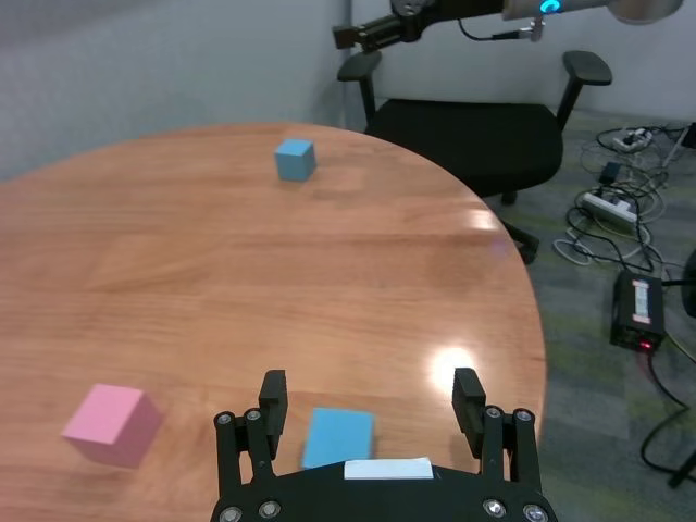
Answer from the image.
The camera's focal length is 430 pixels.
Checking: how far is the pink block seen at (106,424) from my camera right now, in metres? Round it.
0.21 metres

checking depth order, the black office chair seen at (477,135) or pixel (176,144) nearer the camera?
pixel (176,144)

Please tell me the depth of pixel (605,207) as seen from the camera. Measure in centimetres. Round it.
151 centimetres

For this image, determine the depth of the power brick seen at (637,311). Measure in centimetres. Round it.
115 centimetres

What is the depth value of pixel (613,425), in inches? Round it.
39 inches

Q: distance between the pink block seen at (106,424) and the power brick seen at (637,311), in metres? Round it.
1.31 metres

